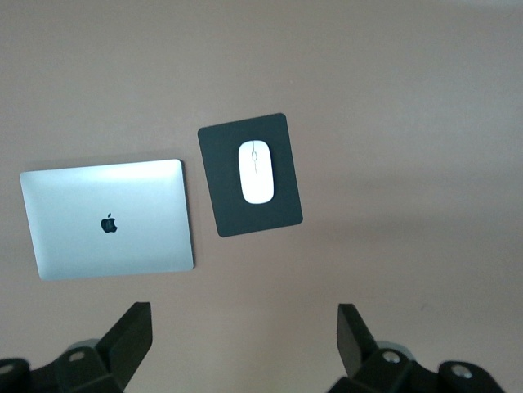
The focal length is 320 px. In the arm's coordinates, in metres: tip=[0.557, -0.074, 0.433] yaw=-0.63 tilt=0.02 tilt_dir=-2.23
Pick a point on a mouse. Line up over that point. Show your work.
Mouse: pixel (257, 172)
Where the gripper would land: (259, 208)
Gap right in the picture: about -0.001 m
Gap up in the picture: about 0.067 m
Picture right, in the arm's axes = (cos(yaw), sin(yaw)) = (cos(-0.63), sin(-0.63)) = (0.808, -0.589)
Picture up, in the arm's axes = (-sin(yaw), cos(yaw)) = (0.589, 0.808)
Move = gap right * picture right + gap up * picture up = -0.001 * (0.808, -0.589) + 0.067 * (0.589, 0.808) = (0.039, 0.055) m
Goal = tip + move = (0.557, -0.074) + (0.039, 0.055) = (0.596, -0.019) m
Length of the move = sqrt(0.039^2 + 0.055^2) = 0.067 m
Lined up already (within 0.02 m)? 0.067 >= 0.02, so no
